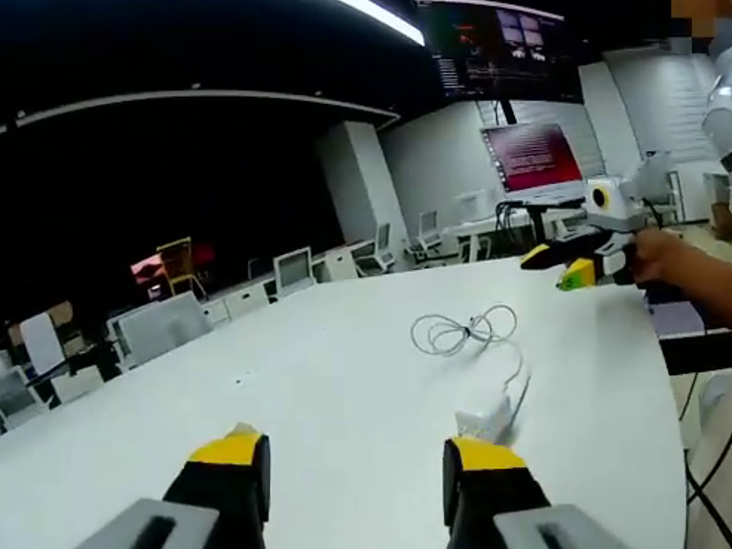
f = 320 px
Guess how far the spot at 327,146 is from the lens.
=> 4.34 m.
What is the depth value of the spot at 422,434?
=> 0.26 m.
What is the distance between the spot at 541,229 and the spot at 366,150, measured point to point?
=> 3.74 m.
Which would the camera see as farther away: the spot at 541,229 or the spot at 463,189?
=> The spot at 463,189.
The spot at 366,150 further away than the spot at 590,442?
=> Yes.
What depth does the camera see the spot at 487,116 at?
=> 3.98 m.
